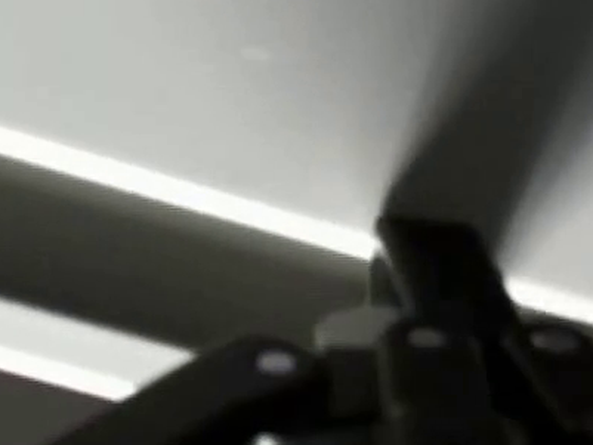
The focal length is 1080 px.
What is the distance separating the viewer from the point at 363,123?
16.7 centimetres

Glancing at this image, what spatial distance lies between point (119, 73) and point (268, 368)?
0.06m

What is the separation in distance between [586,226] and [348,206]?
0.04m

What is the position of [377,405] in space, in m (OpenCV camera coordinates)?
(0.009, 0.020, 0.122)

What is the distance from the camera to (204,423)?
109 millimetres

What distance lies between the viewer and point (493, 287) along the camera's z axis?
0.14 m

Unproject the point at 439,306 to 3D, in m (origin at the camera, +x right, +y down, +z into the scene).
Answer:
(0.018, 0.011, 0.139)

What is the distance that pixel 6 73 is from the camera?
15.9cm

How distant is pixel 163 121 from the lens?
164 millimetres

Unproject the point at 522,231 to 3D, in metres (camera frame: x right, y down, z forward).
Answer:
(0.035, 0.001, 0.174)

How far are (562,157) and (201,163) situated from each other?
5.6cm

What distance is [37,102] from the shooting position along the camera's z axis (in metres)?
0.16

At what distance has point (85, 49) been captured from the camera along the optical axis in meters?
0.16

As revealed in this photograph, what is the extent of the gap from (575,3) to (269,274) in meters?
0.06

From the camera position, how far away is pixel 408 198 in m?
0.17

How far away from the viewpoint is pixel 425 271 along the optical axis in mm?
149
